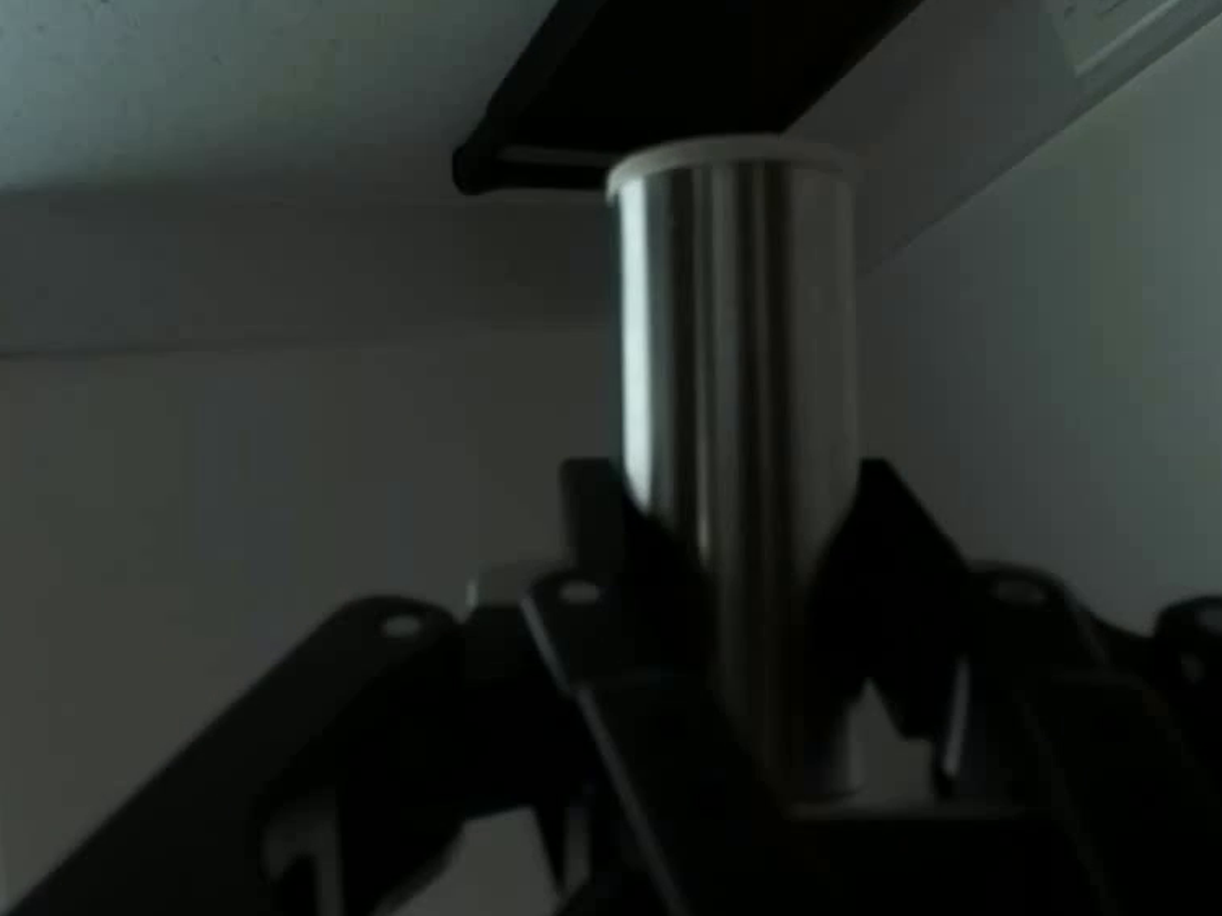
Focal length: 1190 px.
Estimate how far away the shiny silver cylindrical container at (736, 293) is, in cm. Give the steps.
True span: about 2.9 cm
Edge pixels: (626, 477), (862, 468)
Span in pixels = sqrt((862 - 626)^2 + (477 - 468)^2) = 236 px
Distance from the camera = focal length * true span / span in pixels = 1190 * 2.9 / 236 = 14.6 cm
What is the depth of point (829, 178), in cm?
14.8
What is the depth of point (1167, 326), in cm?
72.5
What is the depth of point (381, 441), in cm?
82.6
